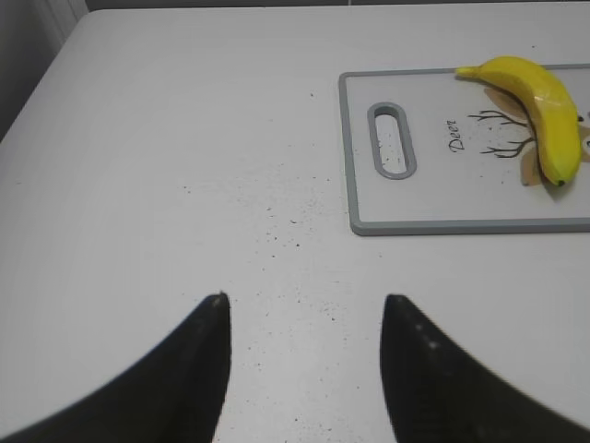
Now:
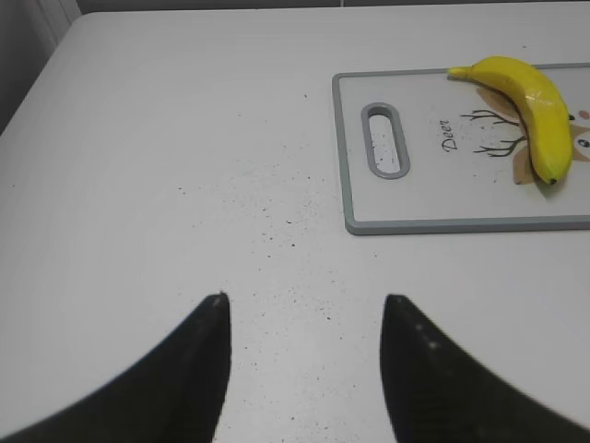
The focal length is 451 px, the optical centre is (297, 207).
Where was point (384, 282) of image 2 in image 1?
[389, 283]
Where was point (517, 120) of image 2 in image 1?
[525, 121]
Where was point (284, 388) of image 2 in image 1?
[287, 388]
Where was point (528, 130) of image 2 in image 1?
[536, 131]
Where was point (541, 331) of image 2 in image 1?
[548, 335]
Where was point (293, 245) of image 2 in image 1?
[298, 245]
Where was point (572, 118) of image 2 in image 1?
[581, 119]
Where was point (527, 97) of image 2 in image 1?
[536, 97]
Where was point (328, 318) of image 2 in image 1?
[333, 319]
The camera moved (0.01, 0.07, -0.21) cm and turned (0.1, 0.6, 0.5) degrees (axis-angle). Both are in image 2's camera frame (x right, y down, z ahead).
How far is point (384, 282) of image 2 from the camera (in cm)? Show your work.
Same point in image 1: (389, 283)
Lens distortion: small
With the camera's turn undone = (389, 283) rotated by (-0.1, -0.6, -0.5) degrees = (385, 283)
Disparity in x = 385 − 384 = 1 px, too small to triangulate
Depth by eye ≈ 36.8 cm
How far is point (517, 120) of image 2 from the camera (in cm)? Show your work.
Same point in image 1: (525, 121)
Lens distortion: small
With the camera's turn undone = (525, 121) rotated by (-0.1, -0.6, -0.5) degrees = (518, 120)
Disparity in x = 518 − 517 = 1 px, too small to triangulate
Depth by eye ≈ 47.6 cm
